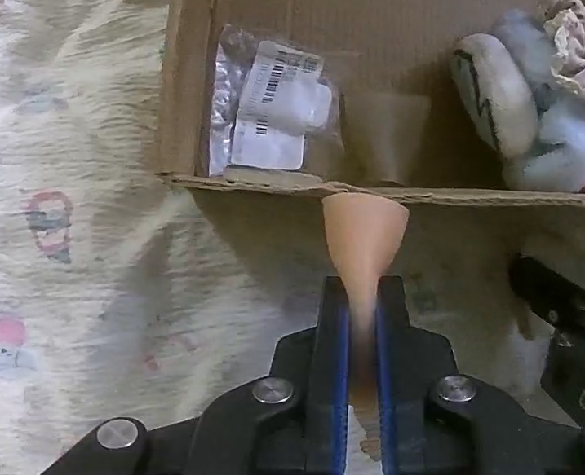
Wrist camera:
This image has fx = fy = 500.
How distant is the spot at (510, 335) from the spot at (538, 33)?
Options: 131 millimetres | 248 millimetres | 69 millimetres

131 millimetres

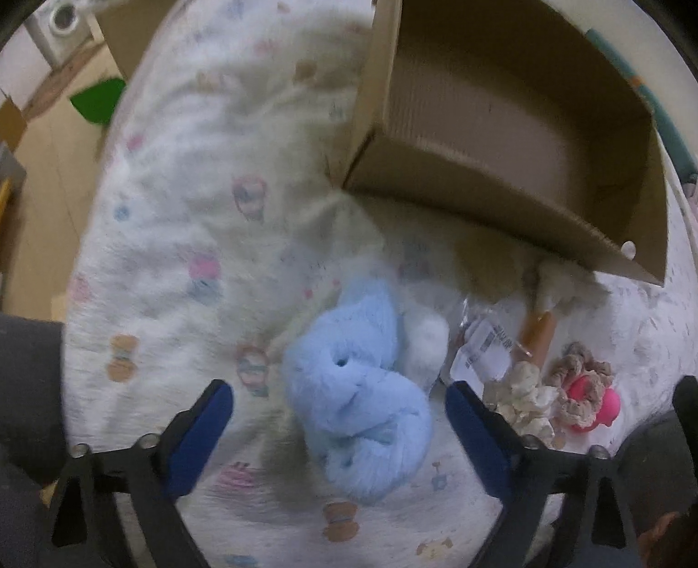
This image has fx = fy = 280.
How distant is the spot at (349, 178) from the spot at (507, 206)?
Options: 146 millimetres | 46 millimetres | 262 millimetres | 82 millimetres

82 millimetres

